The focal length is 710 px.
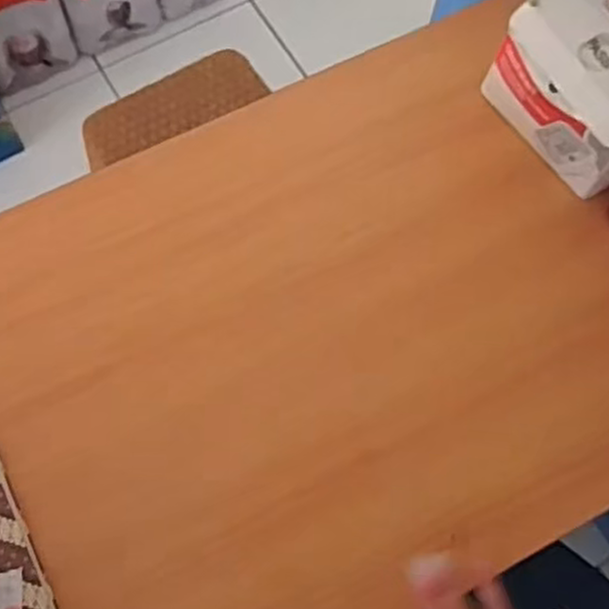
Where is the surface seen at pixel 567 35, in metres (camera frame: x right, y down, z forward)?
(0.222, -0.229, 0.641)

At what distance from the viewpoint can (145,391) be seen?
2.063ft

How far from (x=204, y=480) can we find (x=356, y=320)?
196 mm

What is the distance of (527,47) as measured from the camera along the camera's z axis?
0.657 m

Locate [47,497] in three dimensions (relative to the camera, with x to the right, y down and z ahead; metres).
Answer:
(-0.221, 0.166, 0.589)

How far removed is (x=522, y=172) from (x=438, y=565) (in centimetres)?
37.2

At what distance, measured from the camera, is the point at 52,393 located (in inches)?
24.46

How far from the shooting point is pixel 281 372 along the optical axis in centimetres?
63.8

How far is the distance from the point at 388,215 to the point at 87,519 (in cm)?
38.6

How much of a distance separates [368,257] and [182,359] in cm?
19.6

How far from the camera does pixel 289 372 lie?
0.638m

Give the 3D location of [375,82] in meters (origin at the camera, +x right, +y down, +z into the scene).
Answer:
(0.072, -0.235, 0.779)

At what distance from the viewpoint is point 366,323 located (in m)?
0.646

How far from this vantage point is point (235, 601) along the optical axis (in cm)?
58.0

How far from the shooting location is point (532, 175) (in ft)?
2.316

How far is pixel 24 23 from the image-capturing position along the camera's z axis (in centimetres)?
147.6

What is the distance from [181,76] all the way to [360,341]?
24.54 inches
